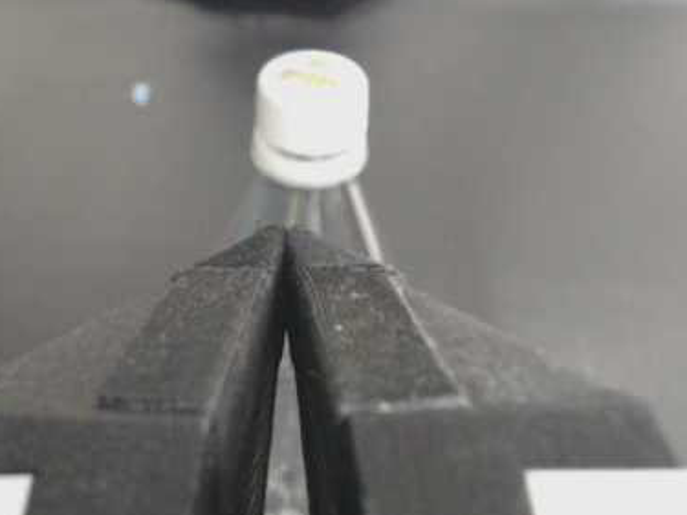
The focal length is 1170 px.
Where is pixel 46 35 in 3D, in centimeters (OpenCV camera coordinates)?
(-17.1, -12.7, 65.9)

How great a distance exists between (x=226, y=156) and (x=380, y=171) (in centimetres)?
7.6

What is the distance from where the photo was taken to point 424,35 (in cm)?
68.4

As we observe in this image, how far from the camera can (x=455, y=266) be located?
514 millimetres

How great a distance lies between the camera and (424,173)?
571 mm

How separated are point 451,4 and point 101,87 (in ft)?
0.757

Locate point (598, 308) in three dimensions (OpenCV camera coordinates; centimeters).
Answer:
(10.7, 2.1, 49.7)

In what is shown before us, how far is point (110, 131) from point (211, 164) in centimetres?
6.0

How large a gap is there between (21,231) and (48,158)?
60 mm

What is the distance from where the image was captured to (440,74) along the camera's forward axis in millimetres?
650

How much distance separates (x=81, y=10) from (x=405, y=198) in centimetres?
25.9

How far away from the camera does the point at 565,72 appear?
0.660 metres

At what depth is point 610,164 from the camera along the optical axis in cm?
58.7

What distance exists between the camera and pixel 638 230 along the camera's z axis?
544mm

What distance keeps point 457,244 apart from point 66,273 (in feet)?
0.566

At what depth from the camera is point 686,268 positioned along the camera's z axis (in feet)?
1.716

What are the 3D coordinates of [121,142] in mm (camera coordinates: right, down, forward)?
(-111, -58, 579)

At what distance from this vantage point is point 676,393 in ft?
1.508
